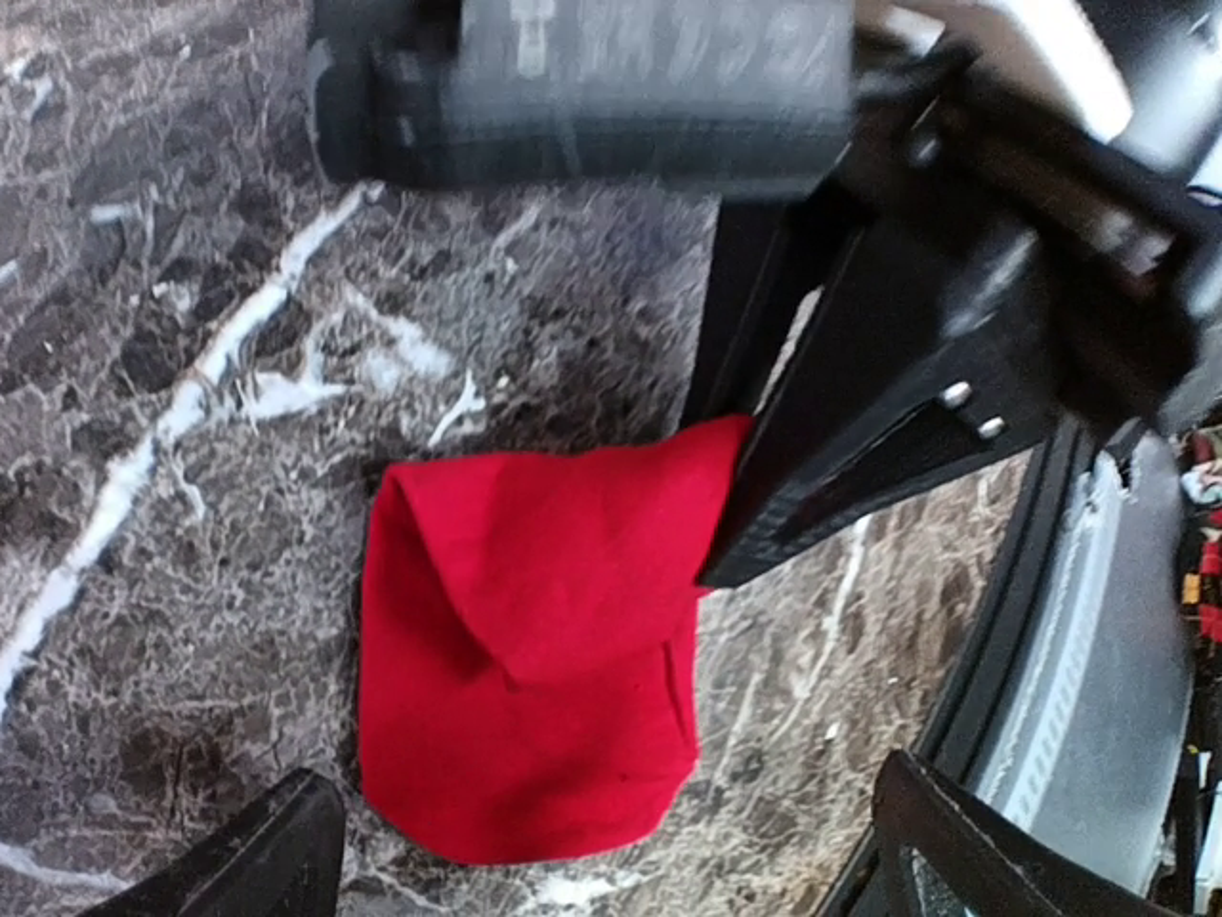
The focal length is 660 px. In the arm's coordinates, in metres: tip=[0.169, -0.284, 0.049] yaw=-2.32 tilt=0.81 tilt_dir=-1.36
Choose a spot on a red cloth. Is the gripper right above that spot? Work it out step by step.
Red cloth: at (527, 711)
Spot straight below the gripper: (513, 757)
Gap right in the image: about 0.002 m
Gap up in the image: about 0.009 m
Image right, in the arm's axes = (cos(yaw), sin(yaw)) = (cos(-2.32), sin(-2.32)) = (-0.681, -0.732)
Image up, in the arm's axes = (-sin(yaw), cos(yaw)) = (0.732, -0.681)
Move = gap right * image right + gap up * image up = 0.002 * (-0.681, -0.732) + 0.009 * (0.732, -0.681) = (0.005, -0.008) m
New position = tip + move = (0.169, -0.284) + (0.005, -0.008) = (0.174, -0.292) m
Length of the move = sqrt(0.005^2 + (-0.008)^2) = 0.009 m
Lined up (within 0.02 m)? 0.009 < 0.02, so yes
